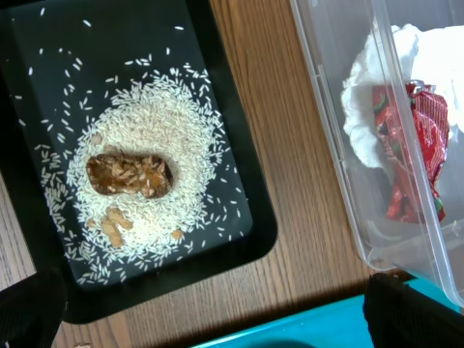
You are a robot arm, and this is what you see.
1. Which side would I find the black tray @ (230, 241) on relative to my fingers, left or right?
Going by the photo, right.
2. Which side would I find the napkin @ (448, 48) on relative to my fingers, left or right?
Going by the photo, right.
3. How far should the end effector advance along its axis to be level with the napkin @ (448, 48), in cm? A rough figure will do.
25 centimeters or so.
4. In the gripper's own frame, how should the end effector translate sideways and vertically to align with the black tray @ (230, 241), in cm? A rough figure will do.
You'd move 1 centimeter right and 11 centimeters down.
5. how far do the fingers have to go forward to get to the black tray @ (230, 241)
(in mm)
165 millimeters or so.
